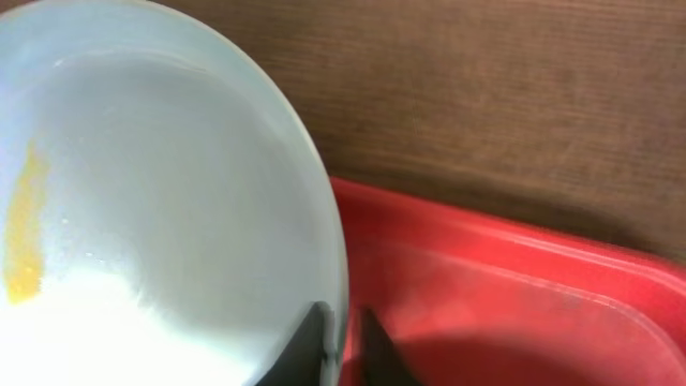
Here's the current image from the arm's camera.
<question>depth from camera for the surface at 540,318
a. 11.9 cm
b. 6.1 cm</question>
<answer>a</answer>
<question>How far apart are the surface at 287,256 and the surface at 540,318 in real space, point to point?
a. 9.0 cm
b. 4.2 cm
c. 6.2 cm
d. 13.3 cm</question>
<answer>a</answer>
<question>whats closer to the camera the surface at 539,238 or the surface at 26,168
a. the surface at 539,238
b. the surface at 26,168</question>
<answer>a</answer>
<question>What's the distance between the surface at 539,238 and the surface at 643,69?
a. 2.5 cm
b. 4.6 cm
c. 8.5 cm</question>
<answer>c</answer>
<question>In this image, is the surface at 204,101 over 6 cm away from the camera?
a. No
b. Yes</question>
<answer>b</answer>
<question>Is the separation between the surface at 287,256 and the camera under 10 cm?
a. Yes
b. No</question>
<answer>b</answer>
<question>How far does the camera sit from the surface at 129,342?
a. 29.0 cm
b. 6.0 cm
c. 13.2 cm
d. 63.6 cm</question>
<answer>c</answer>
